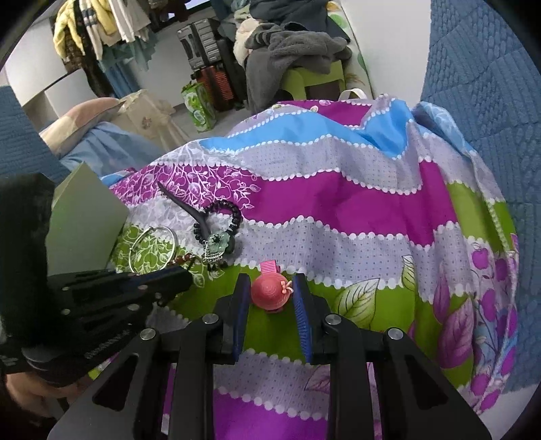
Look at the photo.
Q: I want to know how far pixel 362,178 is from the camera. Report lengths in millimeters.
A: 205 mm.
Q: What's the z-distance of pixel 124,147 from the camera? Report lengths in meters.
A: 0.51 m.
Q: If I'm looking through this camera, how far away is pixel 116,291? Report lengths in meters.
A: 0.13 m.
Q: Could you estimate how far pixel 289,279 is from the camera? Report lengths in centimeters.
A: 14 cm.
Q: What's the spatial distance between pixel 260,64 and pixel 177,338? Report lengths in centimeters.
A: 67 cm.
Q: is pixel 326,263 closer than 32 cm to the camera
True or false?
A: True.
